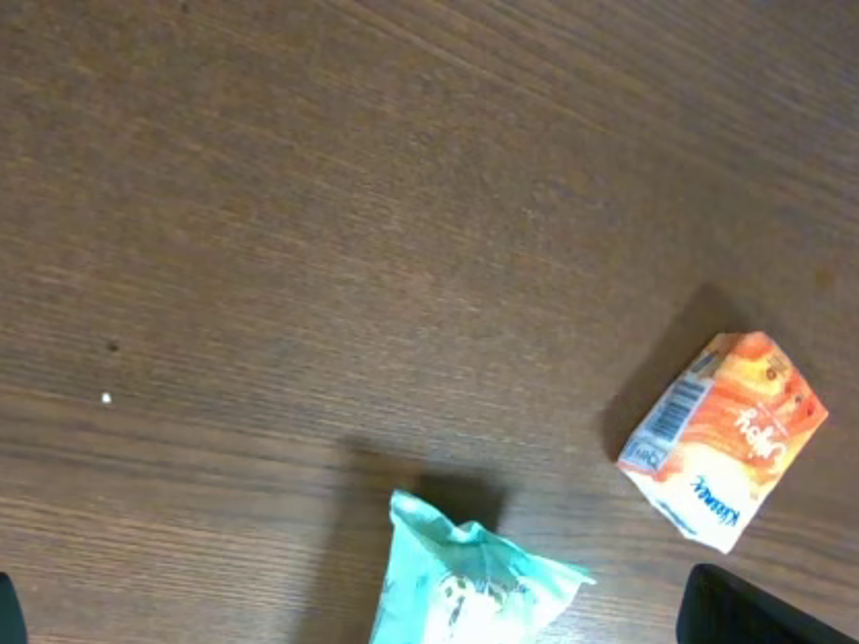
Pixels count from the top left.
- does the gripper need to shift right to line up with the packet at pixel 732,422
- Yes
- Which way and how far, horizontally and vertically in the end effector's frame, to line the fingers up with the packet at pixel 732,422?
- 5.8 inches right, 2.3 inches down
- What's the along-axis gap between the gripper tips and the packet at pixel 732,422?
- Approximately 6.0 inches
